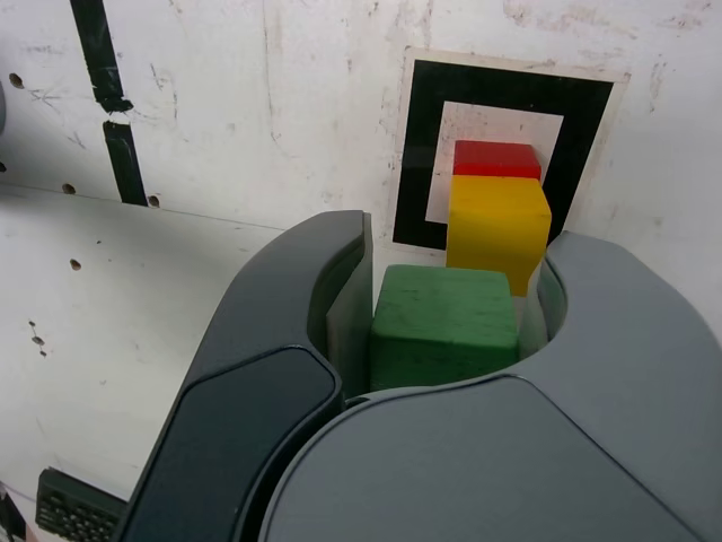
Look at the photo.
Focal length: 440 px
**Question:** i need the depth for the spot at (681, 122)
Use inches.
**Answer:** I'd estimate 8.3 inches.

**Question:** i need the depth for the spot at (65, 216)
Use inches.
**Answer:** I'd estimate 12.6 inches.

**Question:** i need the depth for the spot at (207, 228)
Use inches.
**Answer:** I'd estimate 11.9 inches.

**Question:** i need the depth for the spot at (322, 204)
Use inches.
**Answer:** I'd estimate 10.8 inches.

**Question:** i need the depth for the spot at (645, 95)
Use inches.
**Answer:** I'd estimate 8.2 inches.

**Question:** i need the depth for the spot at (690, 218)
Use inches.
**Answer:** I'd estimate 9.2 inches.

